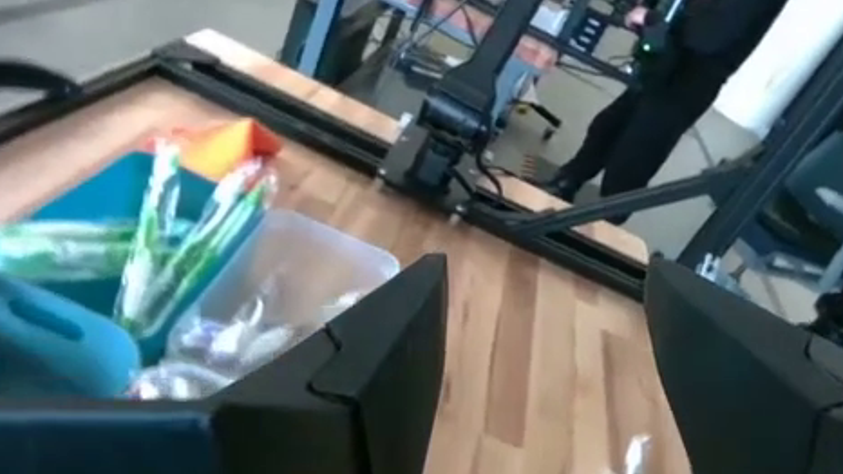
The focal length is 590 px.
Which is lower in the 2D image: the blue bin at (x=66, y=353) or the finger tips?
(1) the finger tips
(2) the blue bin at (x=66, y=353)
2
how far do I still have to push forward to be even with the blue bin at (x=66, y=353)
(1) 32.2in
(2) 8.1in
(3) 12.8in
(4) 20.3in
2
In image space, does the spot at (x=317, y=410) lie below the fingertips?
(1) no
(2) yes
2
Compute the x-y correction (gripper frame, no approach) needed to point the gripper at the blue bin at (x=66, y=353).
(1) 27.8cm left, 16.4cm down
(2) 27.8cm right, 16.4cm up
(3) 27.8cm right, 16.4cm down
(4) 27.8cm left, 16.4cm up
1
